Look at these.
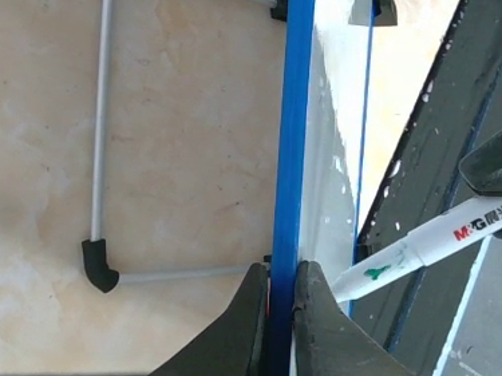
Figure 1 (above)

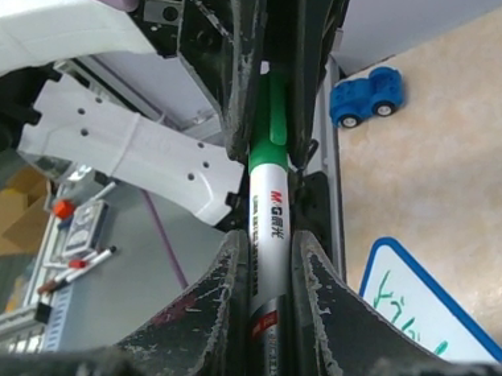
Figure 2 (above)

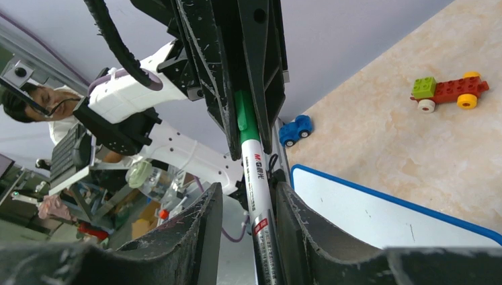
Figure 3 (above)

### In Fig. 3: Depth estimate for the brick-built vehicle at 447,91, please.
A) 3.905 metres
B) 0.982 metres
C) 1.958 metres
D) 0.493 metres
D

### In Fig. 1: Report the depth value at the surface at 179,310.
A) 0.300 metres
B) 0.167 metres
A

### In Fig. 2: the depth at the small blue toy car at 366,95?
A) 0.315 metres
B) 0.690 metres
B

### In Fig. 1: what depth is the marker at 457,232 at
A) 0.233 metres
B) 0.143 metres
B

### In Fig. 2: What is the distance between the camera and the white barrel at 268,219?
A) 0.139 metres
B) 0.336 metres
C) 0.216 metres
A

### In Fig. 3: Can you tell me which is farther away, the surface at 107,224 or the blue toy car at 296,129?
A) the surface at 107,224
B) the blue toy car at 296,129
A

